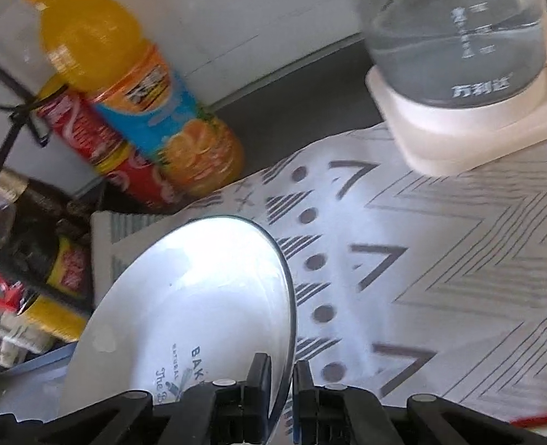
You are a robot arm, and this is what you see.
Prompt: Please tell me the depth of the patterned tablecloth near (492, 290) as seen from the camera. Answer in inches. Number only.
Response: 9.3

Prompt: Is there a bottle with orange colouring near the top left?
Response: Yes, an orange bottle is near the top left.

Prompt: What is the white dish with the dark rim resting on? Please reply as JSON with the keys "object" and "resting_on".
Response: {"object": "white dish with a dark rim", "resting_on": "patterned cloth"}

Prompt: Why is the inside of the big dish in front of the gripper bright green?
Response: It isn't green; the inside is white.

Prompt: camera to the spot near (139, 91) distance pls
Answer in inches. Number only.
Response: 12.7

